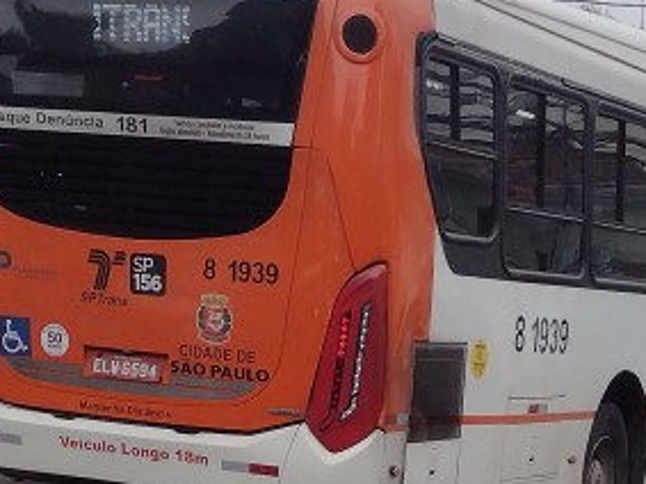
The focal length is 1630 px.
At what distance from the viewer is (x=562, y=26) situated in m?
9.57

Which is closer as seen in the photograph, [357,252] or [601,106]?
[357,252]

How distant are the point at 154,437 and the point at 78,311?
0.78 meters

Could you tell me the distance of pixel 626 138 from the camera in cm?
1029

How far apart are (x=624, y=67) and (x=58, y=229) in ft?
12.8

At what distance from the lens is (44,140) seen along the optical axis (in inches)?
341

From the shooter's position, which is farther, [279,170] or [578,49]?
[578,49]

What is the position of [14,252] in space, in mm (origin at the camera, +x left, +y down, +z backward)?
(1620, 53, -8674)

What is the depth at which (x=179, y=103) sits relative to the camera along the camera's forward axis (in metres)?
8.35

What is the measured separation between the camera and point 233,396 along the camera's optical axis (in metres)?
8.13

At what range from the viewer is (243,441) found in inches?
318

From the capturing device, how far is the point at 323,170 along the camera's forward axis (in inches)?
316

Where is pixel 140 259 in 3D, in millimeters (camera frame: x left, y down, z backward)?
(927, 86, -8348)

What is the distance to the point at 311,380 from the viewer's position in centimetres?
798

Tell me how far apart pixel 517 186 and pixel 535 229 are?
0.32 metres

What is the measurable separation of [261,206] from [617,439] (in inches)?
144

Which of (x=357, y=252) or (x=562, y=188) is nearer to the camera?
(x=357, y=252)

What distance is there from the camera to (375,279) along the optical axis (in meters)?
7.96

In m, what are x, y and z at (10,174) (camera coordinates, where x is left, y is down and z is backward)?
(1.66, -0.36, -8.74)

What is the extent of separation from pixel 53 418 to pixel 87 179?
1.26 metres

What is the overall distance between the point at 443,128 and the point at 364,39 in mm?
695
